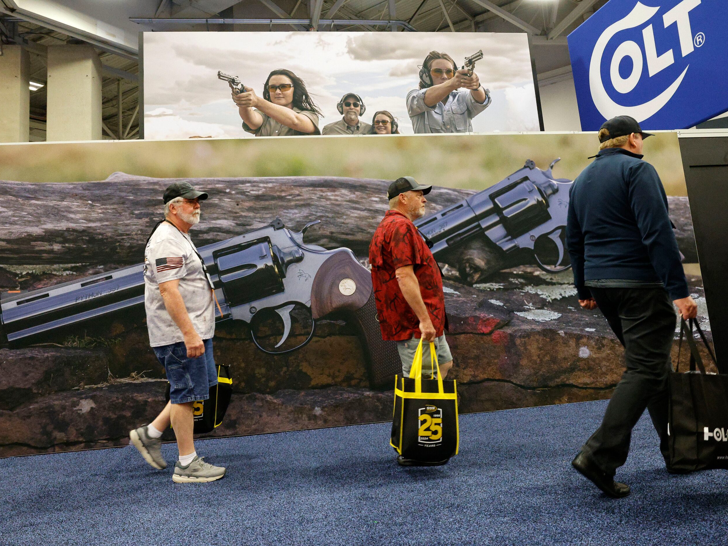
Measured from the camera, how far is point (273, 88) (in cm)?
512

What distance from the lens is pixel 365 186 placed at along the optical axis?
10.4 ft

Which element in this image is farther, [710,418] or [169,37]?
[169,37]

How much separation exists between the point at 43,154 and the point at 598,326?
137 inches

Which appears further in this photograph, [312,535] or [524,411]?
[524,411]

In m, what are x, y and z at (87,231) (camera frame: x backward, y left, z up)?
(-2.92, 1.58, 0.24)

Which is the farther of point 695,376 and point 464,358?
point 464,358

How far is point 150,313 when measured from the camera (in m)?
2.06

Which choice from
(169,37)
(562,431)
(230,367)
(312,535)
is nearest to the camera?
(312,535)

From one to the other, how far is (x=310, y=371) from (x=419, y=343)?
1116 mm

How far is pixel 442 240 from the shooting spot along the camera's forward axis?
3189mm

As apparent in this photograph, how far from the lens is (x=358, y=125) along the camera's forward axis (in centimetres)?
518

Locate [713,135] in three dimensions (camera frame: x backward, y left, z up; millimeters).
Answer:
(-3361, -2301, 902)

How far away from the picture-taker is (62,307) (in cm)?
283

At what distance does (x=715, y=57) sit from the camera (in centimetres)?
303

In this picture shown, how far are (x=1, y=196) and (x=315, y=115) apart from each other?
293 centimetres

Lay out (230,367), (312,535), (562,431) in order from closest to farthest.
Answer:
(312,535) → (562,431) → (230,367)

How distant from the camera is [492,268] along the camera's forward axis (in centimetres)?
319

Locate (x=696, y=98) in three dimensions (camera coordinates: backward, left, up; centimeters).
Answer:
(-320, -208, 109)

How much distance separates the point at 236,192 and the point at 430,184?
1191 mm

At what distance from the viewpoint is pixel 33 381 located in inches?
109

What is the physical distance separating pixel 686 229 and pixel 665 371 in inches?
85.3

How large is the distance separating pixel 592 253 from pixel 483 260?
4.91 feet
